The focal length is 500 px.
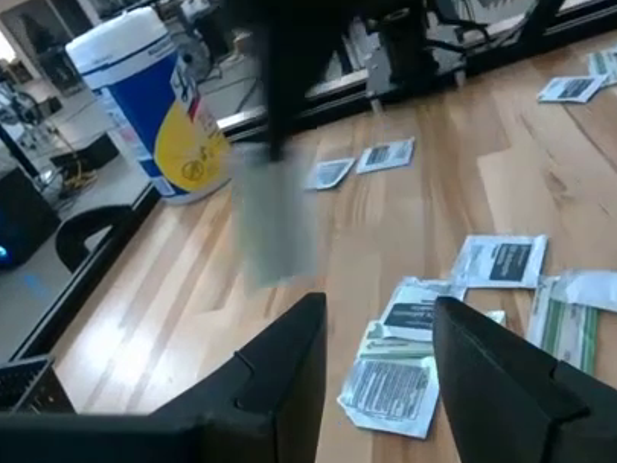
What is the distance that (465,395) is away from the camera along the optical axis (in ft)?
0.28

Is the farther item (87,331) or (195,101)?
(195,101)

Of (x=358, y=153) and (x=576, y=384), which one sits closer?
(x=576, y=384)

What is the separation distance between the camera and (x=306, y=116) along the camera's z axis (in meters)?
0.68

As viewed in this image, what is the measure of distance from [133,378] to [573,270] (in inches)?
12.98

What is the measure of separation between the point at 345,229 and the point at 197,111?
0.27 m

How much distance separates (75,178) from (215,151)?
3.92 meters

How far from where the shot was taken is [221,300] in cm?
43.2

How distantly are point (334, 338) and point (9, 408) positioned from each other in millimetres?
256

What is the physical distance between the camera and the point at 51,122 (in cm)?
458.1

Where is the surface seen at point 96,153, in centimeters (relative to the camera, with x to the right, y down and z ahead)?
(-172.7, -64.2, 418.1)

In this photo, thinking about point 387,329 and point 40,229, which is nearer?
point 387,329

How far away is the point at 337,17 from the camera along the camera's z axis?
7.57 inches

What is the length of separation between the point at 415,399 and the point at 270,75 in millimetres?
185

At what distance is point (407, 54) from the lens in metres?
0.61

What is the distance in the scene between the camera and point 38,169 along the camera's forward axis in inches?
163.89

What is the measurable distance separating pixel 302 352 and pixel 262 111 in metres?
0.15

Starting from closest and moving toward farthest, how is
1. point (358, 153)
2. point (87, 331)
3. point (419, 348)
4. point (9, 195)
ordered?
point (419, 348), point (87, 331), point (358, 153), point (9, 195)

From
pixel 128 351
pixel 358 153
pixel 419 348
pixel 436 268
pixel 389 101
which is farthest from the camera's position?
pixel 389 101

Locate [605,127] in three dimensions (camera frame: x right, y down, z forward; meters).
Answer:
(0.254, -0.089, 0.404)

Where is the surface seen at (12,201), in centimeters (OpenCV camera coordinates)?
(-195.5, -19.6, 341.0)

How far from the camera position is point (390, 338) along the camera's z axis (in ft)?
1.03

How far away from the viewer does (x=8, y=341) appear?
251.5 centimetres
